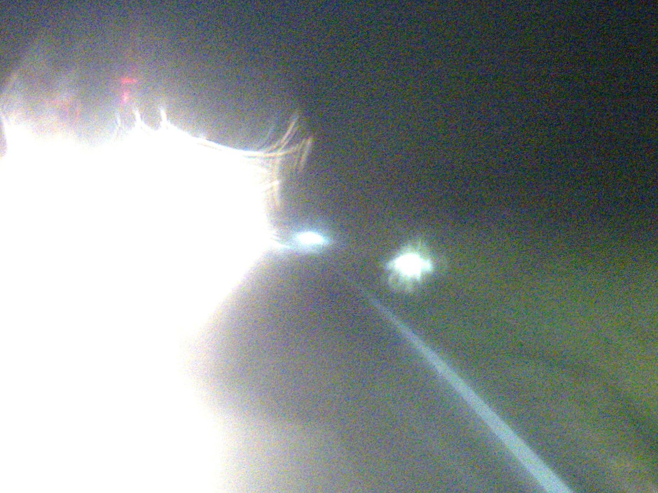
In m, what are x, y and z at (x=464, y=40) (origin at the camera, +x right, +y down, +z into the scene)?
(4.21, -6.36, 53.94)

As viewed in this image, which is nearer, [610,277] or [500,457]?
[500,457]

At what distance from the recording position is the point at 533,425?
495 inches

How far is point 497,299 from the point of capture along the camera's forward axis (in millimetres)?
28874

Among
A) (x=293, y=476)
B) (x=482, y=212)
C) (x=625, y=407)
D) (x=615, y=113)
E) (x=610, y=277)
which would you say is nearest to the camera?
(x=293, y=476)

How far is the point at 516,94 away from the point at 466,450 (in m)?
33.7

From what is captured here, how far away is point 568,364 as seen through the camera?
18652mm

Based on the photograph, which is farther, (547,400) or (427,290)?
(427,290)

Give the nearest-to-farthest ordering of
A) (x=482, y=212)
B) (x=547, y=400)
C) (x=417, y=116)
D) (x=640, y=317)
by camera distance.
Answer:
(x=547, y=400)
(x=640, y=317)
(x=482, y=212)
(x=417, y=116)

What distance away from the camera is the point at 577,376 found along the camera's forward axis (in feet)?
51.2

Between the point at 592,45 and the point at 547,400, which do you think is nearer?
the point at 547,400

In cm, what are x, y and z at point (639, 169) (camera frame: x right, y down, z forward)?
(552, -136, 3089)

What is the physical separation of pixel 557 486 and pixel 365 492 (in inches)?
45.0

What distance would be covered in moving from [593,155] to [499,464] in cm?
2970

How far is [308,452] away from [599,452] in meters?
1.88

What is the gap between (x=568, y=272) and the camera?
27945mm

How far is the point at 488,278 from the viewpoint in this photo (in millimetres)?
33239

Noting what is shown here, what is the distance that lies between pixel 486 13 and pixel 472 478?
138 ft

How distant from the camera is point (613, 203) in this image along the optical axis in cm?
2976

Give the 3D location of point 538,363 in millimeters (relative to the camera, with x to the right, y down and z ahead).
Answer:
(2116, 1179, 17554)

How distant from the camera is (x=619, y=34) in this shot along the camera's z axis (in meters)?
34.9

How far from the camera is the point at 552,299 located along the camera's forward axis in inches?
996

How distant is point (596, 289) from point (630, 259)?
1.16 m
